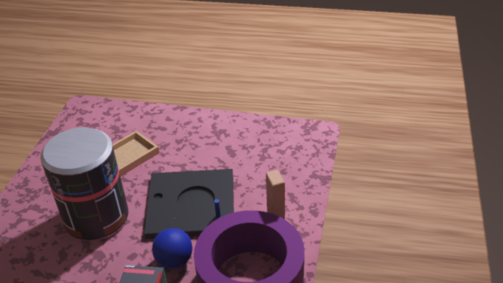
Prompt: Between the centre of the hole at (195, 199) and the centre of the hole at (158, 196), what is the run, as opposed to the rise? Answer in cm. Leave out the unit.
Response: 5

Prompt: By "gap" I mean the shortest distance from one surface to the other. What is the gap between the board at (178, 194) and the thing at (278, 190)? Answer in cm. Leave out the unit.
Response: 4

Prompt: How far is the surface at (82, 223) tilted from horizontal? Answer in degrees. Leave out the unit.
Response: 90

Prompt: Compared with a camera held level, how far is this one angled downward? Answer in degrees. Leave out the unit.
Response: 40

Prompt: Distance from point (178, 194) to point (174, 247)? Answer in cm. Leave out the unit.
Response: 11

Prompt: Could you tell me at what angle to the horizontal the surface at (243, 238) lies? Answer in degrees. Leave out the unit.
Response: 90

